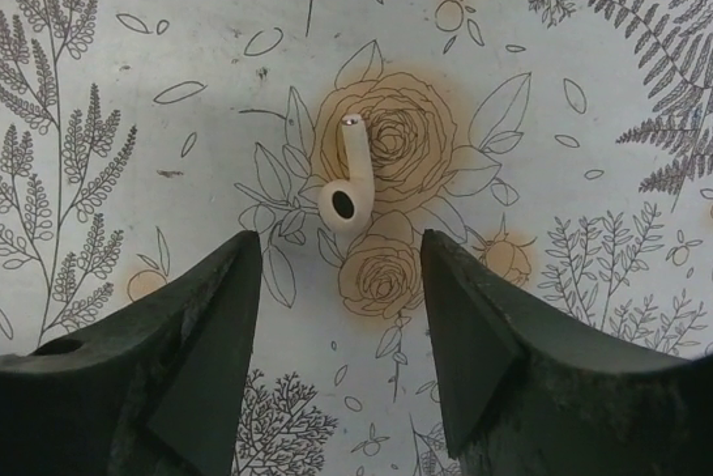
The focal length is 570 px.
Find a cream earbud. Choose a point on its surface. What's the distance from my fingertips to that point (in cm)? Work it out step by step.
Where the fingertips would meet: at (339, 244), depth: about 14.9 cm
Cream earbud: at (346, 198), depth: about 15.2 cm
Forward = object depth - fingertip depth = 15.2 - 14.9 = 0.3 cm
Right of the fingertips: about 0.2 cm
Down from the fingertips: about -1.2 cm
Total distance = sqrt(forward^2 + right^2 + down^2) = sqrt(0.3^2 + 0.2^2 + (-1.2)^2) = 1.3 cm
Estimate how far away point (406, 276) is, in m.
0.171
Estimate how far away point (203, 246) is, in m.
0.155
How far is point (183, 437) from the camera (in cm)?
7.9
